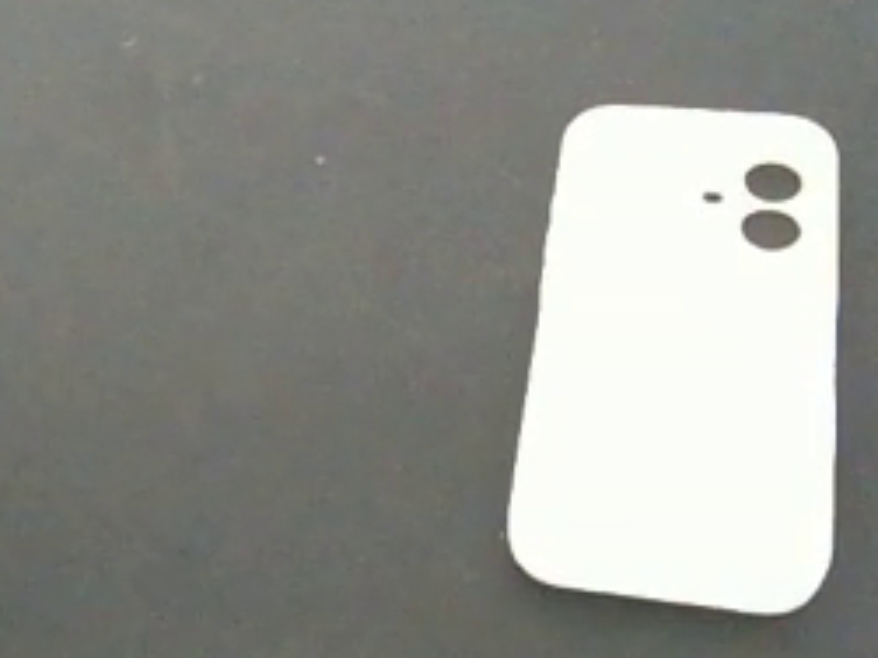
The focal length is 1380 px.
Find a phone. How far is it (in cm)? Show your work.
Location: (676, 449)
Endpoints: (537, 349), (834, 369)
Span in pixels = sqrt((834 - 537)^2 + (369 - 349)^2) = 298 px
Actual span ≈ 7.6 cm
Distance = focal length * actual span / span in pixels = 1380 * 7.6 / 298 = 35.2 cm
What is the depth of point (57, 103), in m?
0.443
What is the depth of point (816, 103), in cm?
40.1
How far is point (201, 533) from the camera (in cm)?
35.7
